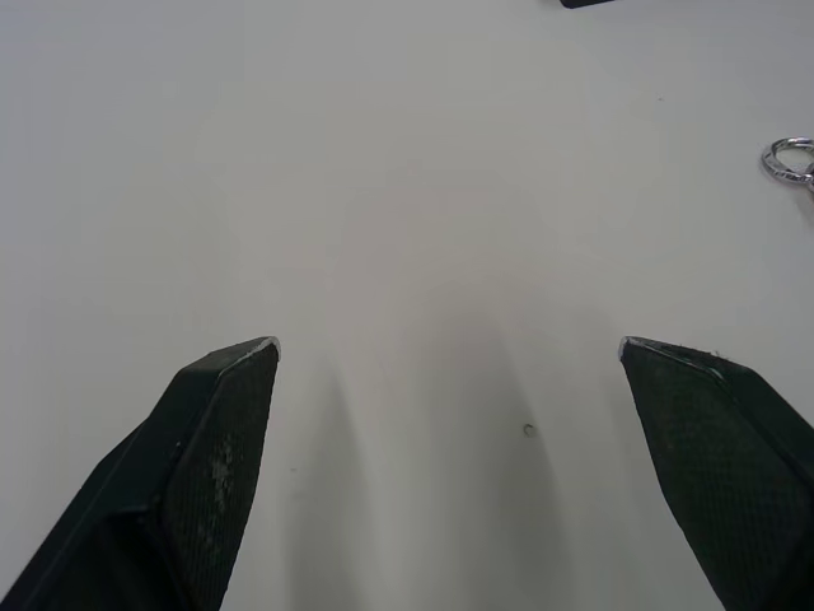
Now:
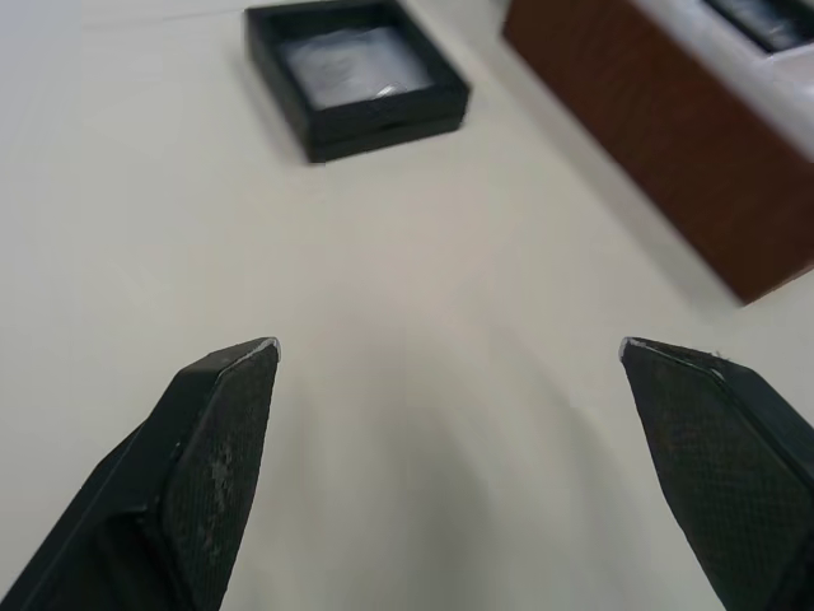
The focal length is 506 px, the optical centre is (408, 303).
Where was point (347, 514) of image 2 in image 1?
[593, 250]
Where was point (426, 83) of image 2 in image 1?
out of view
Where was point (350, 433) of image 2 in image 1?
[598, 197]
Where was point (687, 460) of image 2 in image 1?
on the gripper
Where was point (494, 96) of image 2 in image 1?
out of view
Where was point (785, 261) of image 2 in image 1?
out of view
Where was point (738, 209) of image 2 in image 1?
out of view
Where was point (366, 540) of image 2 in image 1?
[608, 270]
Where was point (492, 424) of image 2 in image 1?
[731, 211]
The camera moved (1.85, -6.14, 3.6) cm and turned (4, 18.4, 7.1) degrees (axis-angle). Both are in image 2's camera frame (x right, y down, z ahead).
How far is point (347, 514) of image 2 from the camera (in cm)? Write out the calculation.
In image 1: (593, 250)
Lens distortion: small
Without the rotation = (593, 250) rotated by (-4, -18.4, -7.1) degrees = (417, 277)
Parallax in y = 277 − 514 = -237 px
Pixels from centre = 277 − 303 = -26 px
Depth = (focal length × move down − pixels from centre × move ahead) / parallax = (506 × (-6.14) − (-26) × 3.6) / (-237) = (-3106.84 − (-93.6)) / (-237) = -3013.24 / (-237) = 12.7 cm
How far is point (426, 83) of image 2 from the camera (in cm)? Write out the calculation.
In image 1: out of view, so can't triangulate
Depth ≈ 20.8 cm
